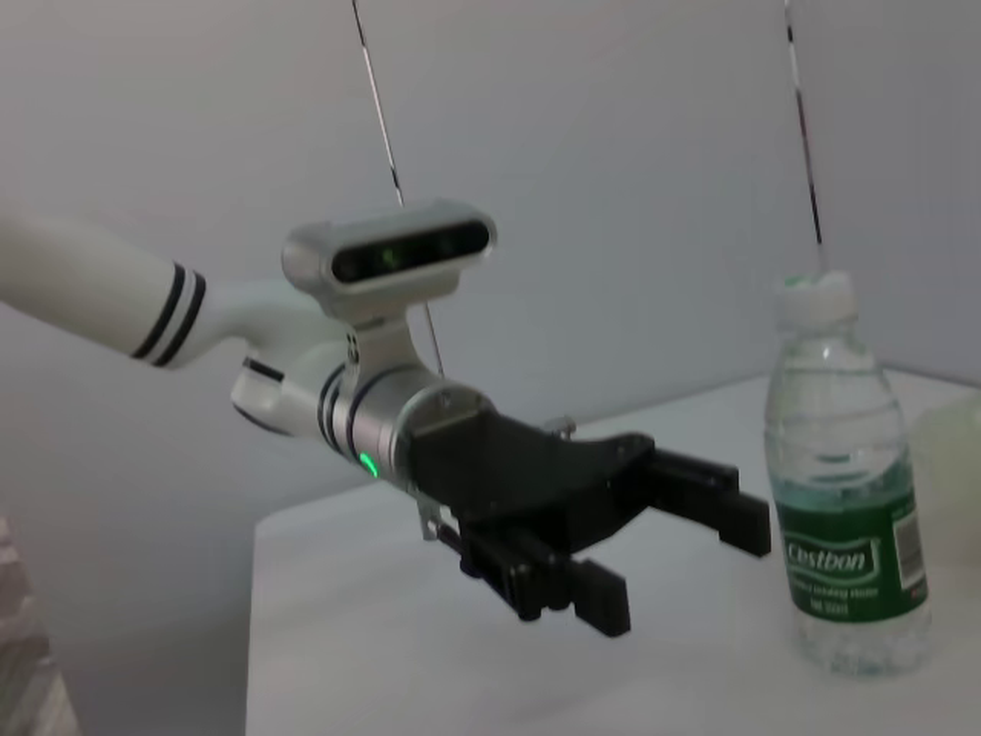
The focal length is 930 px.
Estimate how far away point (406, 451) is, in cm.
40.7
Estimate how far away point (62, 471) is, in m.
0.797
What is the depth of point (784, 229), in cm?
90.7
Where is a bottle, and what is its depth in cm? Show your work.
Pixel: (846, 506)
Opposite edges: (807, 277), (875, 673)
Size in the image = sqrt((875 - 807)^2 + (673 - 277)^2) = 402 px
Physical size: about 17.5 cm
Distance from the camera = focal length * physical size / size in the image = 930 * 17.5 / 402 = 40.5 cm
